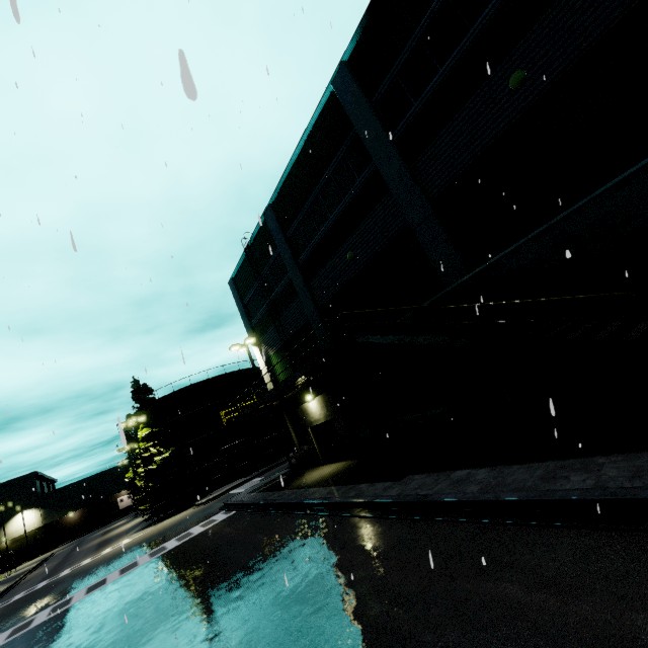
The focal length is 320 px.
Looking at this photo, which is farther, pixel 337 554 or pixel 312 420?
pixel 312 420

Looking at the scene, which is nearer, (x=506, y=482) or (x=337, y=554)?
(x=506, y=482)

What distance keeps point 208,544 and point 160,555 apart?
4.28 m

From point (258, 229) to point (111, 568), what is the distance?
72.0 feet

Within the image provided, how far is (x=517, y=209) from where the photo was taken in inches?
361

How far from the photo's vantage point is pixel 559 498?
18.3 ft

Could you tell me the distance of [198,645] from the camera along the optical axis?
6594 mm

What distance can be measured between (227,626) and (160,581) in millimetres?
7373

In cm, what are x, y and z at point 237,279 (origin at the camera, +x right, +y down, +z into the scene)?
(-659, -335, 2466)

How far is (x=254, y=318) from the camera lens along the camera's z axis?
78.3 feet

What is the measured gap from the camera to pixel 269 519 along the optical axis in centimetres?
1393

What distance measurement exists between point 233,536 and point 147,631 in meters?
5.78

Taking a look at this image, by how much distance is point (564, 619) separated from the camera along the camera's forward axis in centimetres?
372

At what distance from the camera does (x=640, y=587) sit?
369 centimetres

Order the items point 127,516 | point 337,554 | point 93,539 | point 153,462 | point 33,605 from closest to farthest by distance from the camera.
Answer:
point 337,554 → point 33,605 → point 153,462 → point 93,539 → point 127,516

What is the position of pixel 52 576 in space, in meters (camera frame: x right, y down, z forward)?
(-22.59, 20.99, 26.92)

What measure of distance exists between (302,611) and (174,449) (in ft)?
104

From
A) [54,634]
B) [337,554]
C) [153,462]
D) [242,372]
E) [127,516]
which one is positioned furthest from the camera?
[127,516]

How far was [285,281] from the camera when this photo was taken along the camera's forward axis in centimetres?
1945

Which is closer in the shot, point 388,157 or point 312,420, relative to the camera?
point 388,157

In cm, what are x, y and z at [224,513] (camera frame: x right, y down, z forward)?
(-625, 1189, 2030)

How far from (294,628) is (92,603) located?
13026 mm

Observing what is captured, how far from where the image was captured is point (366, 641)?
4719 mm
